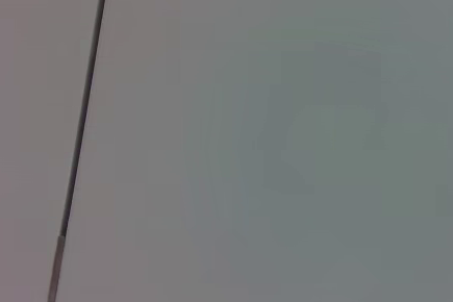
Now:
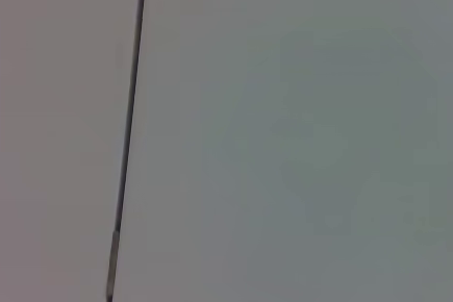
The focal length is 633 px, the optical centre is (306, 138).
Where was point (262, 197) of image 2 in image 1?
[219, 206]
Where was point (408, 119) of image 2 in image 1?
[369, 134]
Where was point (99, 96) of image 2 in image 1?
[52, 93]
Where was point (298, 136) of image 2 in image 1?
[259, 146]
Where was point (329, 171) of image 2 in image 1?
[288, 182]
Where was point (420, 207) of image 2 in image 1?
[377, 222]
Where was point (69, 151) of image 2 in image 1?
[15, 149]
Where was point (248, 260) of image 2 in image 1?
[200, 270]
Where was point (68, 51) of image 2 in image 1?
[21, 44]
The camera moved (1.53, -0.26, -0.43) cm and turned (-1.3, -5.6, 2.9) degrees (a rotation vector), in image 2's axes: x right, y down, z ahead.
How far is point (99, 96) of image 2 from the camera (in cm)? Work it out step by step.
In image 1: (52, 93)
Lens distortion: small
With the camera's turn undone = (52, 93) rotated by (1.3, 5.6, -2.9) degrees = (119, 91)
Shift in x = 119 - 99 = 20 px
Pixels from centre = 119 - 306 = -187 px
Depth = (focal length · move right - pixels from centre · move ahead) / shift = (633 · 1.53 - (-187) · (-0.43)) / 20 = (968.49 - 80.41) / 20 = 888.08 / 20 = 44.4 cm
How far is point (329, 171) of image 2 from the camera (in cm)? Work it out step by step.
In image 1: (288, 182)
Lens distortion: small
With the camera's turn undone = (288, 182) rotated by (1.3, 5.6, -2.9) degrees = (352, 167)
Shift in x = 352 - 329 = 23 px
Pixels from centre = 352 - 306 = 46 px
Depth = (focal length · move right - pixels from centre · move ahead) / shift = (633 · 1.53 - 46 · (-0.43)) / 23 = (968.49 - (-19.78)) / 23 = 988.27 / 23 = 43.0 cm
